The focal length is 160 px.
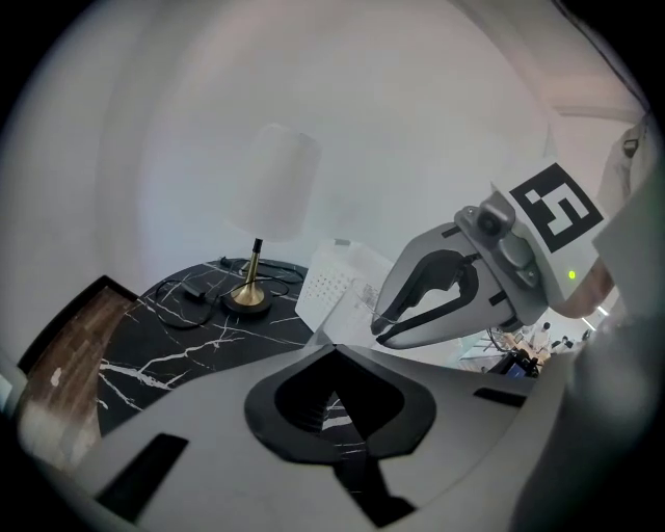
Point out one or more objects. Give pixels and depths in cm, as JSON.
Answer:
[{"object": "basket", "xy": [336, 277], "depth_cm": 31.8}]

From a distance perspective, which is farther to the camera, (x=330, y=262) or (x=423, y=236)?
(x=330, y=262)

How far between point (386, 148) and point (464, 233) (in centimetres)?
58.1

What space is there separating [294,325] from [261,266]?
0.269 meters

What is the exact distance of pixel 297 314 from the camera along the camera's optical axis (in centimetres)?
42.4

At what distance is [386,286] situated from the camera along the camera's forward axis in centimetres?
12.8

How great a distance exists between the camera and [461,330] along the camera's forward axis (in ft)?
0.284

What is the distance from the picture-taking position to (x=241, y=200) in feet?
0.689

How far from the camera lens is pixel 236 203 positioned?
0.214 m

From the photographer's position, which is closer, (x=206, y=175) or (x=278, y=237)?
(x=278, y=237)

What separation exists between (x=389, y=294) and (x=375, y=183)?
1.852ft

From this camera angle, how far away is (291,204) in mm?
245

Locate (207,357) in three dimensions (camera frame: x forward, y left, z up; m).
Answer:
(0.217, 0.229, -0.166)

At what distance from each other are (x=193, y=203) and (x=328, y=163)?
0.562 meters

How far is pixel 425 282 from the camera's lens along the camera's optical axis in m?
0.129

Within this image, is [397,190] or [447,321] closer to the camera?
[447,321]

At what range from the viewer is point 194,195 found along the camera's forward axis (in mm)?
477

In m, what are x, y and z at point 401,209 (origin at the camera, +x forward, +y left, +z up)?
(0.609, -0.291, 0.244)
